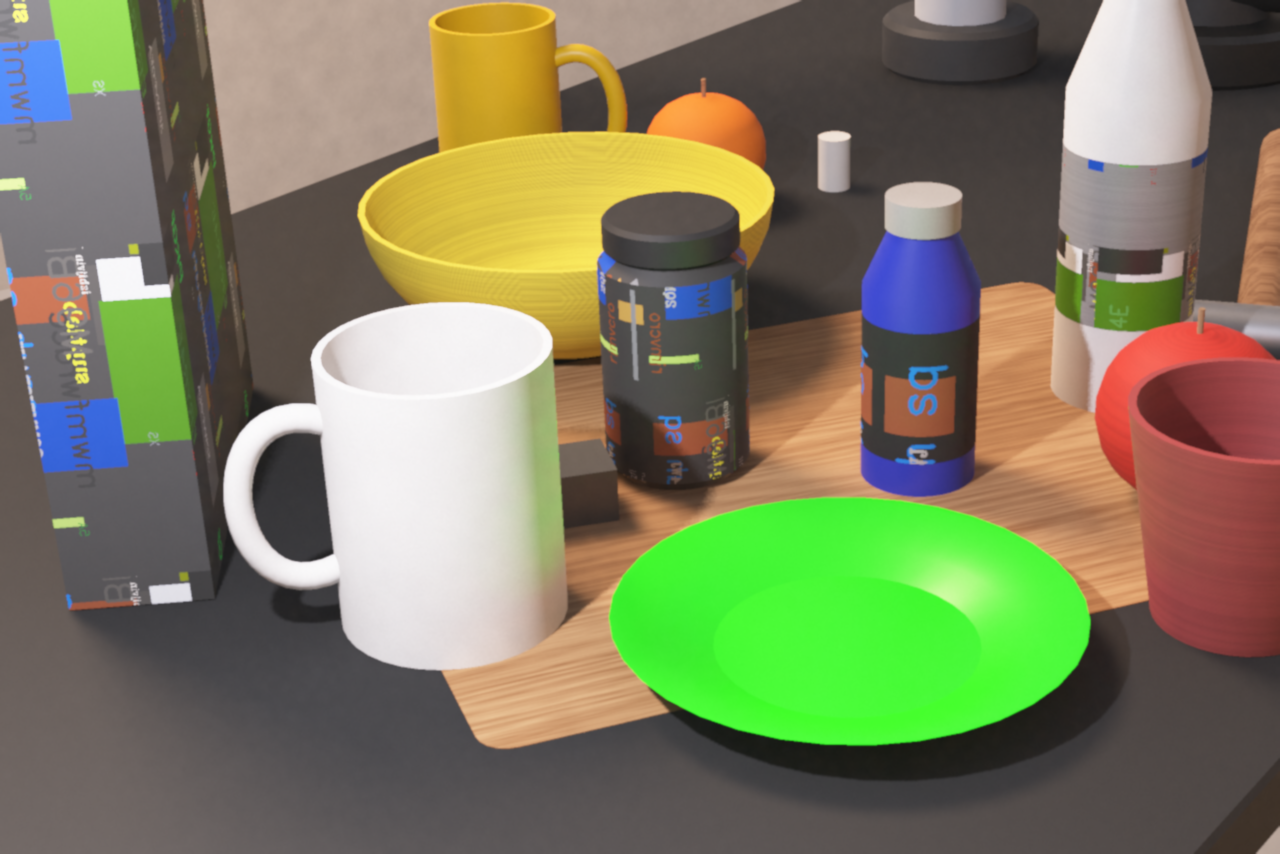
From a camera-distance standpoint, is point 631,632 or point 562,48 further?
point 562,48

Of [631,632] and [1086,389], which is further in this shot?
[1086,389]

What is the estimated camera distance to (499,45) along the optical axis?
109.2cm

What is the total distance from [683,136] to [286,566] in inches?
18.14

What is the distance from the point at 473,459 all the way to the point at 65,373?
15.8 cm

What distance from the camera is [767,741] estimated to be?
69.6 cm

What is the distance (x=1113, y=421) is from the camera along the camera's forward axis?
0.81 m

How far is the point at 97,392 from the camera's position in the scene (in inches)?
29.67

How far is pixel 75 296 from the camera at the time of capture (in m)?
0.74

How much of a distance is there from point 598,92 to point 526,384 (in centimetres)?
70.0

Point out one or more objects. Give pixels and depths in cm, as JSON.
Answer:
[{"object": "cap", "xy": [834, 161], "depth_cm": 117.8}, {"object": "mug", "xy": [427, 484], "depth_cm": 71.1}]

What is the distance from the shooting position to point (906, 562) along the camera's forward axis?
784 mm

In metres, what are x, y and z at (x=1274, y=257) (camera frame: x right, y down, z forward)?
(0.306, -0.082, 1.002)

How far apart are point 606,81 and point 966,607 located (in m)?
0.47

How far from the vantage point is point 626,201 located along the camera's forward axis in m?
0.85

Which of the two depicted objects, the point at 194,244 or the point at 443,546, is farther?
the point at 194,244

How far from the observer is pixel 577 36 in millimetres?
3938

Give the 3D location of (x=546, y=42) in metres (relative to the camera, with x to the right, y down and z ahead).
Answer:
(-0.050, -0.205, 1.108)
